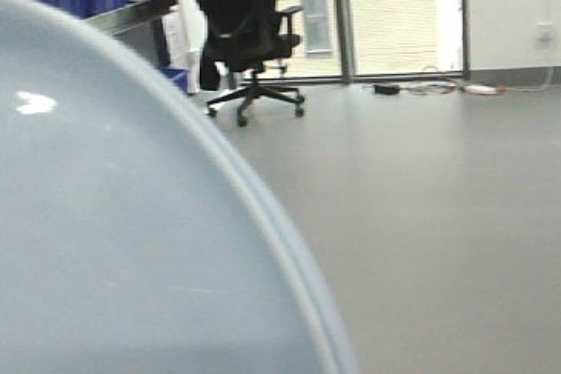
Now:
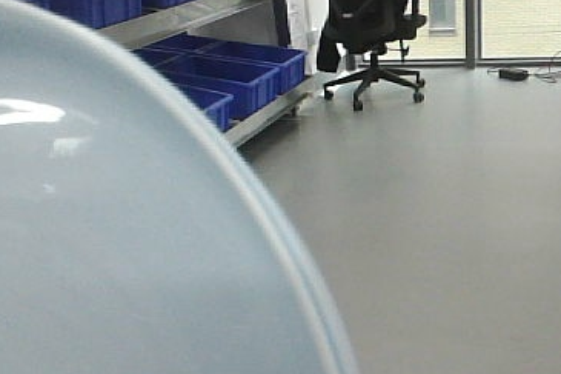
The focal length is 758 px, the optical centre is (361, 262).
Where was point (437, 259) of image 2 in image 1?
[328, 254]
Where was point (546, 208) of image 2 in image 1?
[423, 205]
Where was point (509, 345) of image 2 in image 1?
[397, 321]
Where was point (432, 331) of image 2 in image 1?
hidden
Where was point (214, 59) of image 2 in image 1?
hidden
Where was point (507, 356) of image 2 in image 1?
[396, 330]
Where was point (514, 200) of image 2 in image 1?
[394, 200]
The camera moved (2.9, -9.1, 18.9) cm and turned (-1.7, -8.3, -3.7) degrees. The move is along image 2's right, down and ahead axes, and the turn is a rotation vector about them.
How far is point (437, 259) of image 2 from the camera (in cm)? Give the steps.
Match in image 1: (328, 254)
Lens distortion: small
Without the rotation = (328, 254) rotated by (1.7, 8.3, 3.7) degrees = (439, 233)
Shift in y = 233 - 259 = -26 px
Pixels from centre = 233 - 262 = -29 px
Depth = (focal length × move down - pixels from centre × move ahead) / shift = (758 × (-9.1) - (-29) × 18.9) / (-26) = (-6897.8 - (-548.1)) / (-26) = -6349.7 / (-26) = 244.2 cm
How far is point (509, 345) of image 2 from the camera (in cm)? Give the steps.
Match in image 1: (397, 321)
Lens distortion: small
Without the rotation = (397, 321) rotated by (1.7, 8.3, 3.7) degrees = (505, 305)
Shift in y = 305 - 345 = -40 px
Pixels from centre = 305 - 262 = 43 px
Depth = (focal length × move down - pixels from centre × move ahead) / shift = (758 × (-9.1) - 43 × 18.9) / (-40) = (-6897.8 - 812.7) / (-40) = -7710.5 / (-40) = 192.8 cm
